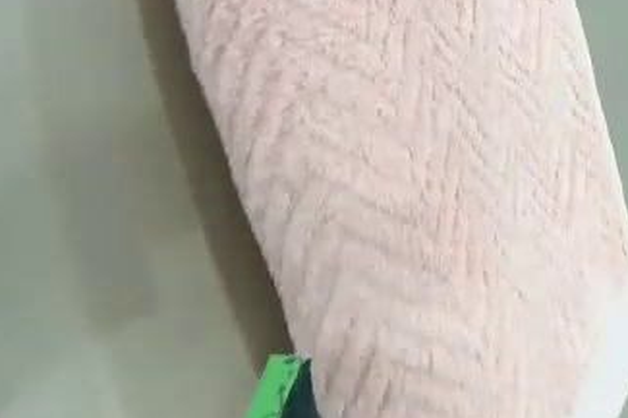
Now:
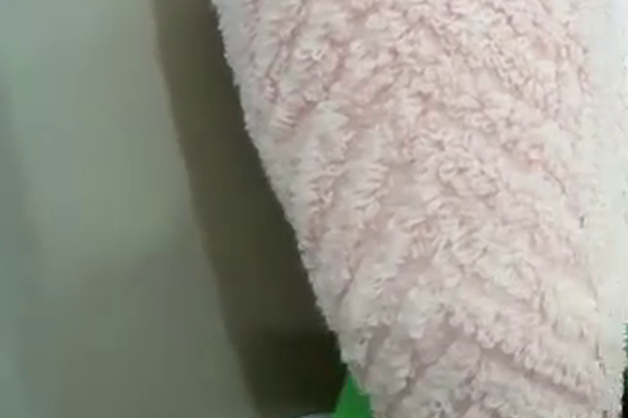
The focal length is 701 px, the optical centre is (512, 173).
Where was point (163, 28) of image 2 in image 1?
[147, 12]
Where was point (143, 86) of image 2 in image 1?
[136, 49]
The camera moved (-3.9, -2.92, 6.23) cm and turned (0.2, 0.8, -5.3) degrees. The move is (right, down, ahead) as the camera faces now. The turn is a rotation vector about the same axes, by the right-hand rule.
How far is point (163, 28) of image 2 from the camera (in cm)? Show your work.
In image 1: (147, 12)
Lens distortion: too large to triangulate
Estimated depth ≈ 12.4 cm
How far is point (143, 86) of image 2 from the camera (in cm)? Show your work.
In image 1: (136, 49)
Lens distortion: too large to triangulate
Estimated depth ≈ 12.0 cm
